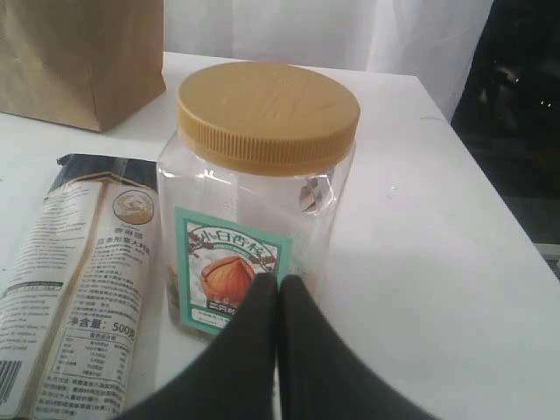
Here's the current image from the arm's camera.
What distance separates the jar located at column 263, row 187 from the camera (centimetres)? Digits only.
18.8

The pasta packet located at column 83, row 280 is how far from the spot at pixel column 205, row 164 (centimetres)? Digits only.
14.0

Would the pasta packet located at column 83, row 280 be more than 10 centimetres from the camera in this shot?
Yes

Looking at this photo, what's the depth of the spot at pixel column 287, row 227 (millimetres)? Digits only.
198

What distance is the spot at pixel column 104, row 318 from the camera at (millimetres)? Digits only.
255

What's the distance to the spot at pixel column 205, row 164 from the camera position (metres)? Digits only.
0.191

